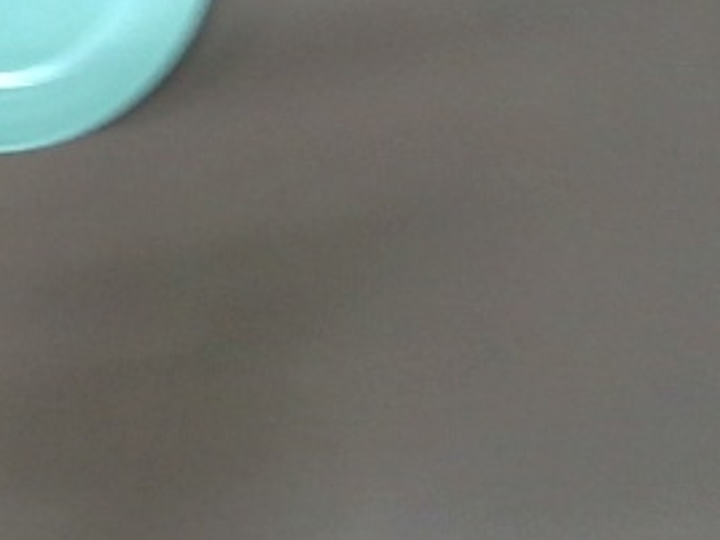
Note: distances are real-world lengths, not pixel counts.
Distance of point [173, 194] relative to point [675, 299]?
249mm.
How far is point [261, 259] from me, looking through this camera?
488mm.
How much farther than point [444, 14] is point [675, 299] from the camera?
71mm.
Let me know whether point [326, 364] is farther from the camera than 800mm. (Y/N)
N.
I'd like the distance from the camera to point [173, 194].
470mm.
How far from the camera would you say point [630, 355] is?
534mm.
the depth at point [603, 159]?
490mm.
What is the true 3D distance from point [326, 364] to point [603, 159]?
161mm.
